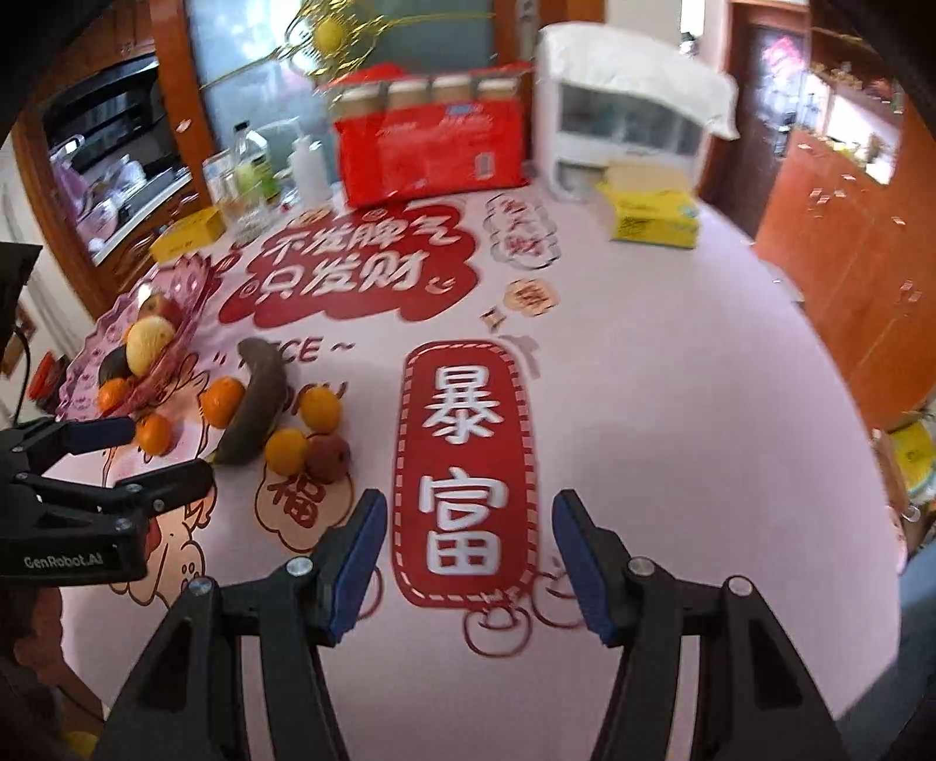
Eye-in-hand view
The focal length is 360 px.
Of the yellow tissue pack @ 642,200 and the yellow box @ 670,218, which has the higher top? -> The yellow tissue pack.
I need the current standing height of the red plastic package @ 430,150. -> Around 14.2 centimetres.
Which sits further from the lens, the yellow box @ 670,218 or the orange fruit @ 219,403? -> The yellow box.
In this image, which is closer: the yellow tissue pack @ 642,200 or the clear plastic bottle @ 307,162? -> The yellow tissue pack.
